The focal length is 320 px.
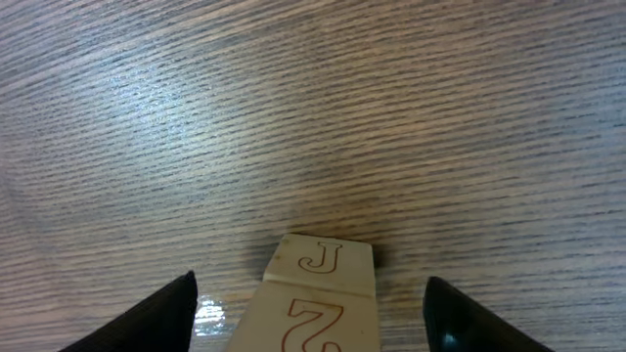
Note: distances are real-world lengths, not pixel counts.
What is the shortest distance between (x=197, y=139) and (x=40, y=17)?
0.225ft

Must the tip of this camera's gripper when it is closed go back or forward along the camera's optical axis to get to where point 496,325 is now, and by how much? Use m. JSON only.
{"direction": "back", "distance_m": 0.030}

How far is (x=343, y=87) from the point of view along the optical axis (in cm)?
9.9

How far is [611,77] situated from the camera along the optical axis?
8.8 centimetres

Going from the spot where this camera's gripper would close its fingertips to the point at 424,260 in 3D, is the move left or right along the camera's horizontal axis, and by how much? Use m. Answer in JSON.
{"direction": "right", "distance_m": 0.039}

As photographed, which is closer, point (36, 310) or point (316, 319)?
point (316, 319)

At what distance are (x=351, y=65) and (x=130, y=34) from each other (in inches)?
2.94

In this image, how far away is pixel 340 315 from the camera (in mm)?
76

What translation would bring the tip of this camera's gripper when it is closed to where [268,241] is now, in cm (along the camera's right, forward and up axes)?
(-1.5, 2.1, 1.1)

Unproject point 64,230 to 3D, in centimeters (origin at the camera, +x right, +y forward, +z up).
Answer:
(-10.1, 12.9, -2.3)

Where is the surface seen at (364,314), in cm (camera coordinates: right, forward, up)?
(1.3, 7.8, -3.4)

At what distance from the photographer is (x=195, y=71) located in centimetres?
10.5

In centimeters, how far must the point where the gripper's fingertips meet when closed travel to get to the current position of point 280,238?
2.6

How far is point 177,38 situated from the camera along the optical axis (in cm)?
10.4

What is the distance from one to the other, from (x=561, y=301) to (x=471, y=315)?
0.203 ft

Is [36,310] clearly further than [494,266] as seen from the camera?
Yes

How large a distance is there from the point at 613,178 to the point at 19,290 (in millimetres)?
231

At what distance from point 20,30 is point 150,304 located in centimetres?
11.1

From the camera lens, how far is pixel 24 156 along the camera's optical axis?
4.86 inches

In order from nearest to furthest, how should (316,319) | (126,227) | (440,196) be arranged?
(316,319) < (440,196) < (126,227)

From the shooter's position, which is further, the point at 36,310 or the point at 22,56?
the point at 36,310

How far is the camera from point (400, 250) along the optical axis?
109 millimetres

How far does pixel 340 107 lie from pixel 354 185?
0.026 meters

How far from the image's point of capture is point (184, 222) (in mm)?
119

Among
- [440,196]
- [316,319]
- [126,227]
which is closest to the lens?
[316,319]

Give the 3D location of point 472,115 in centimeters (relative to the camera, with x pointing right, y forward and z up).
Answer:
(4.9, 9.6, 1.8)

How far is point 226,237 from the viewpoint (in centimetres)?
11.8
